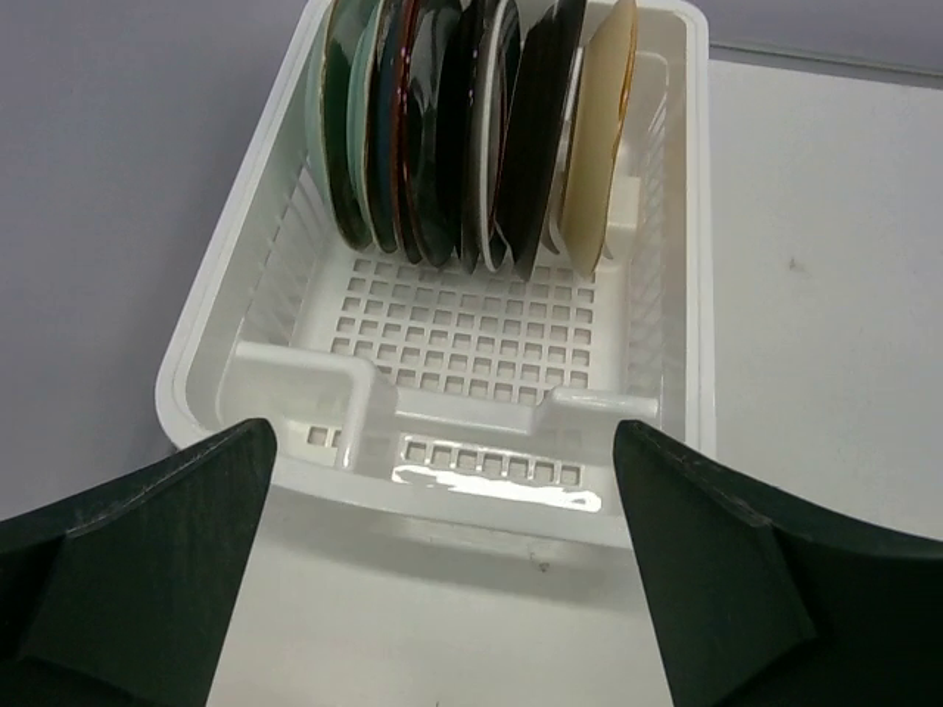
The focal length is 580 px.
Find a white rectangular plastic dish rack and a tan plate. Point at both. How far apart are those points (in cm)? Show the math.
White rectangular plastic dish rack: pixel (447, 396), depth: about 42.7 cm
Tan plate: pixel (607, 58), depth: about 35.2 cm
Offset across the image: about 23.6 cm
Depth offset = 42.7 - 35.2 = 7.5 cm
Total distance = sqrt(offset across the image^2 + depth offset^2) = sqrt(23.6^2 + 7.5^2) = 24.8 cm
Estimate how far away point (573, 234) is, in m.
0.411
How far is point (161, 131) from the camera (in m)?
0.490
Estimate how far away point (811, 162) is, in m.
0.556
